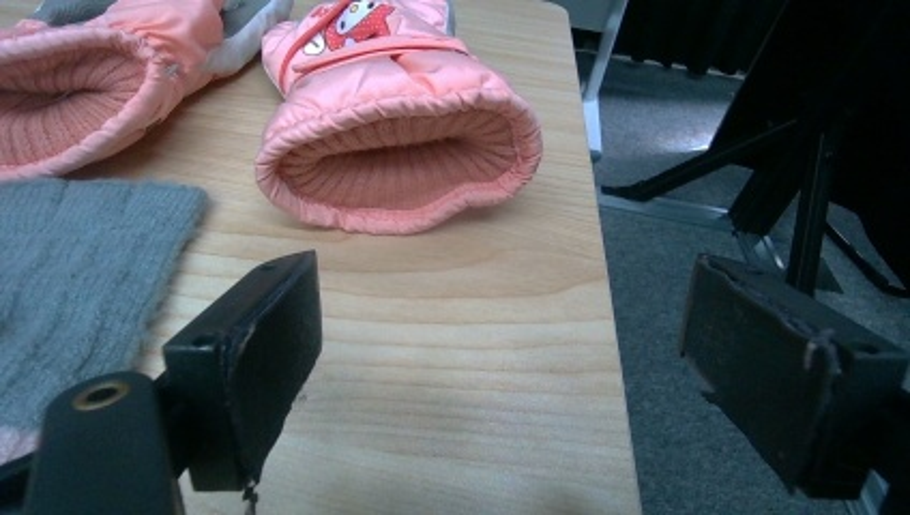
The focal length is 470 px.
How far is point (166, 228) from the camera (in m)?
0.16
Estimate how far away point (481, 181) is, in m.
0.18
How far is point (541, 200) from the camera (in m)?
0.20
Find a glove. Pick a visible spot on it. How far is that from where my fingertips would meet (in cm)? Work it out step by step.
Where the fingertips would meet: at (491, 284), depth ~ 11.2 cm
Glove: at (402, 134), depth ~ 15.5 cm
Ahead = object depth - fingertip depth = 15.5 - 11.2 = 4.3 cm
Right of the fingertips ~ -2.6 cm
Down from the fingertips ~ -4.7 cm
Distance = sqrt(ahead**2 + right**2 + down**2) = sqrt(4.3**2 + (-2.6)**2 + (-4.7)**2) = 6.9 cm
